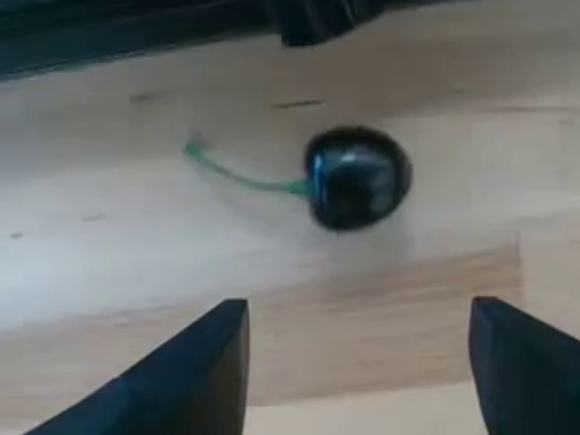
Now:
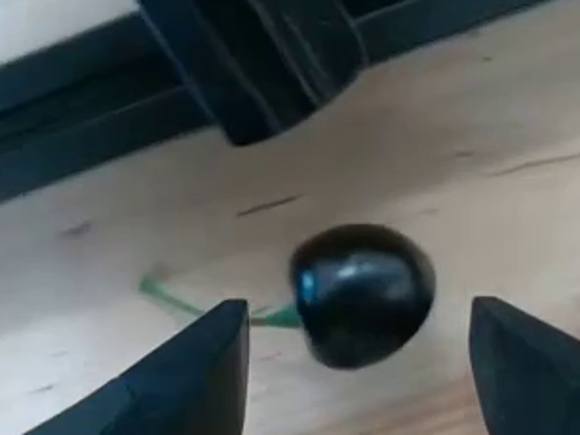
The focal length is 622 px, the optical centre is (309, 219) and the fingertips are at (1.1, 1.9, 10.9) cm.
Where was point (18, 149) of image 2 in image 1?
[106, 23]
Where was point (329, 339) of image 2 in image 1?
[327, 203]
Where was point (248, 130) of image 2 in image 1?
[300, 34]
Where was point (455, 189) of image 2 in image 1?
[444, 117]
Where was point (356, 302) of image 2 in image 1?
[349, 186]
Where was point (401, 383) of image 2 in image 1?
[372, 261]
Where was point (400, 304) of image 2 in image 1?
[382, 191]
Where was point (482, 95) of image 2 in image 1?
[477, 48]
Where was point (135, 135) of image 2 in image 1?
[204, 27]
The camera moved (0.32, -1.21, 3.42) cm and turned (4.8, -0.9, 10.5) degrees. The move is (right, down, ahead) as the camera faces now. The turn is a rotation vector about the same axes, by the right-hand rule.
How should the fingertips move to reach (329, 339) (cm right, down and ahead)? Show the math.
Match in image 1: (327, 203)
Lens distortion: small
With the camera's turn undone = (327, 203) rotated by (-4.8, 0.9, -10.5) degrees = (338, 251)
Disparity in y = 251 - 339 = -88 px
Pixels from centre = 251 - 219 = 32 px
Depth = (focal length · move down - pixels from centre · move ahead) / disparity = (622 · (-1.21) - 32 · 3.42) / (-88) = (-752.62 - 109.44) / (-88) = -862.06 / (-88) = 9.8 cm
Right of the camera = (x - centre x) · depth / focal length = (329 - 309) · 9.8 / 622 = 0.3 cm
Down from the camera = (y - centre y) · depth / focal length = (339 - 219) · 9.8 / 622 = 1.9 cm
Offset = (right, down, depth) - fingertips = (0.3, 1.9, 9.8) - (1.1, 1.9, 10.9) = (-0.8, 0.0, -1.1) cm
Between the fingers? yes
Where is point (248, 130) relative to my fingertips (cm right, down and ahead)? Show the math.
Match in image 1: (300, 34)
Lens distortion: small
With the camera's turn undone = (300, 34) rotated by (-4.8, 0.9, -10.5) degrees = (282, 93)
Disparity in y = 93 - 130 = -37 px
Pixels from centre = 93 - 219 = -126 px
Depth = (focal length · move down - pixels from centre · move ahead) / disparity = (622 · (-1.21) - (-126) · 3.42) / (-37) = (-752.62 - (-430.92)) / (-37) = -321.7 / (-37) = 8.7 cm
Right of the camera = (x - centre x) · depth / focal length = (248 - 309) · 8.7 / 622 = -0.9 cm
Down from the camera = (y - centre y) · depth / focal length = (130 - 219) · 8.7 / 622 = -1.2 cm
Offset = (right, down, depth) - fingertips = (-0.9, -1.2, 8.7) - (1.1, 1.9, 10.9) = (-2.0, -3.1, -2.2) cm
Between the fingers? no
